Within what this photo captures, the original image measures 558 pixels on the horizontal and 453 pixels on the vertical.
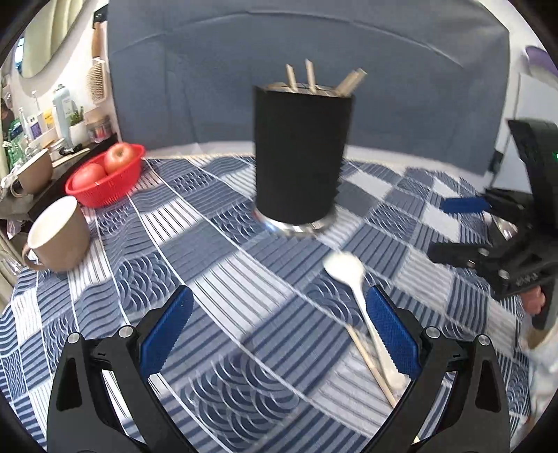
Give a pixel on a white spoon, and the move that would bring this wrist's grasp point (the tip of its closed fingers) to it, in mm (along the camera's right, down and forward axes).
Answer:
(352, 282), offset (72, 19, 63)

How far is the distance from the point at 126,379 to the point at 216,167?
0.39 metres

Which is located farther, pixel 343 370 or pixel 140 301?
pixel 140 301

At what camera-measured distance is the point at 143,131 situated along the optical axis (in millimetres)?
437

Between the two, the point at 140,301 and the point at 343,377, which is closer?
the point at 343,377

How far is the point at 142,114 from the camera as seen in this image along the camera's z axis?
40.5 centimetres

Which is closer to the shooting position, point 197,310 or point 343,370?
point 343,370

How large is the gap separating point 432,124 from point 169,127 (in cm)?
67.2

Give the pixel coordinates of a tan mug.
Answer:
[59, 237]

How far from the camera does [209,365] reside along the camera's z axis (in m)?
0.14

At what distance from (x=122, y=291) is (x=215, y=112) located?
411mm

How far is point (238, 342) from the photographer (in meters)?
0.16

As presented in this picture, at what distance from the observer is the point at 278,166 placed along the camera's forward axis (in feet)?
0.68

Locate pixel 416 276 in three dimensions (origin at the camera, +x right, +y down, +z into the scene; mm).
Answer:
(161, 58, 209)

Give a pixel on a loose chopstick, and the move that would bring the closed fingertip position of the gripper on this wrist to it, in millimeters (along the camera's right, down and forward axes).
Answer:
(369, 362), offset (75, 78, 9)

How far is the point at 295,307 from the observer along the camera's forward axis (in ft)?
0.61

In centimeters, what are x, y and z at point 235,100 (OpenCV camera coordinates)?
(-9.4, -27.7, 40.5)

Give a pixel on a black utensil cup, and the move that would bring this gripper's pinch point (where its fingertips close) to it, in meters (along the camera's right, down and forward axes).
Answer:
(299, 156), offset (0.020, -0.101, 0.064)

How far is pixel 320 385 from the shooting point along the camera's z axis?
0.13m

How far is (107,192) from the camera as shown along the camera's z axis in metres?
0.27

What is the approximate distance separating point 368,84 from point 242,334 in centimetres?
50.7

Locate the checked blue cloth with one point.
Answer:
[216,278]
